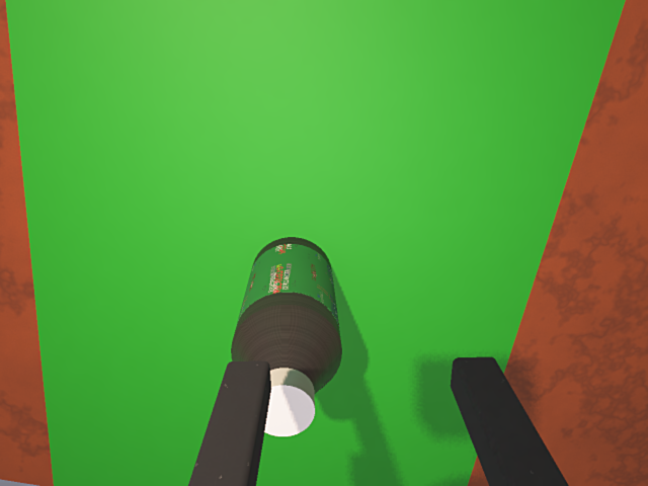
Who's farther from the camera here, point (168, 306) or the bottle @ (291, 329)?
Point (168, 306).

Please compute the straight-line distance between the bottle @ (291, 329) and point (267, 85). A rough figure will do.
17 cm.

how far away is point (573, 378) from the camera in this shot
A rough figure will do.
41 cm.

Estimate the distance between the camera and point (267, 85). A rough figure will do.
31 cm.

From point (573, 378), how far is point (50, 7)? A rough figure will do.
49 cm.

Compute the depth of point (318, 220) in camera coordinates. A rough figure will do.
34 cm.

how far away is point (50, 7) from the camera in this shot
A rough figure will do.
29 cm.

Range to point (1, 81)? A rough figure will do.
30 cm.

